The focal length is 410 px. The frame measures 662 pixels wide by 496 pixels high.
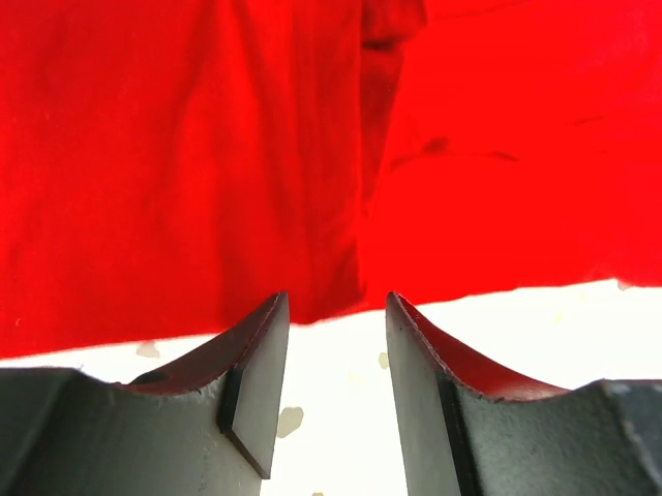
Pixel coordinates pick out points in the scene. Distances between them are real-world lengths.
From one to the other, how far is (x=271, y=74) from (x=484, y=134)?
0.10 meters

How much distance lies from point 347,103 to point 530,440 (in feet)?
0.43

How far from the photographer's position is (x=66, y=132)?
0.13 m

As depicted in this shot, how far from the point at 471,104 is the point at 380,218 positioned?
62mm

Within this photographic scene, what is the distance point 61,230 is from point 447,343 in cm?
13.4

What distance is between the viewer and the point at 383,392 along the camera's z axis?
0.22 metres

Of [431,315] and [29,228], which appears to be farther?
[431,315]

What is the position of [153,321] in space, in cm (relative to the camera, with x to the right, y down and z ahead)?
(-7.5, 2.7, 16.3)

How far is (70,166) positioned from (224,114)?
0.06 m

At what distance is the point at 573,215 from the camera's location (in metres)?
0.22

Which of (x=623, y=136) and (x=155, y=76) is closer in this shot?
(x=155, y=76)

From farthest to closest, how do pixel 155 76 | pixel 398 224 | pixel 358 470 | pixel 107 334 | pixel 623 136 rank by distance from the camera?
pixel 358 470 → pixel 623 136 → pixel 398 224 → pixel 107 334 → pixel 155 76

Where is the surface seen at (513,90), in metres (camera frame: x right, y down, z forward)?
(0.075, -0.071, 0.174)

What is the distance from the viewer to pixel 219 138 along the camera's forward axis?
0.15 m

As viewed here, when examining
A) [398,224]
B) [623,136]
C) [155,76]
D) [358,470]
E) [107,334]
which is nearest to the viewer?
[155,76]

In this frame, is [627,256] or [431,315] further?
[627,256]

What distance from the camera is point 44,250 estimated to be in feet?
0.47

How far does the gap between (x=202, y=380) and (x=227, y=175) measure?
98 mm

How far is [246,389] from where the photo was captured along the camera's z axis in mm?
84

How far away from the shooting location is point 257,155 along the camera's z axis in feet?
0.50

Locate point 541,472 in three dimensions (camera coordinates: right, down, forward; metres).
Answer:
(0.022, 0.023, 0.043)

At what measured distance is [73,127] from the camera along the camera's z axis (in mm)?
132

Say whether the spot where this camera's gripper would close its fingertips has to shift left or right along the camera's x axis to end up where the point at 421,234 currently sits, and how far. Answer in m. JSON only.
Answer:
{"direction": "right", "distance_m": 0.041}

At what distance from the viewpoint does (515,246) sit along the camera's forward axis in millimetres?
216

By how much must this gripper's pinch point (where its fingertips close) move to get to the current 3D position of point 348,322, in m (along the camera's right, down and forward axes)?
(0.006, 0.016, 0.051)

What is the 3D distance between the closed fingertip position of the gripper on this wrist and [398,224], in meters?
0.06

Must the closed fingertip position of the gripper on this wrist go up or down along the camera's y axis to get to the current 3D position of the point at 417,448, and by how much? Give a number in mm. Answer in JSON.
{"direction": "down", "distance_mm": 26}
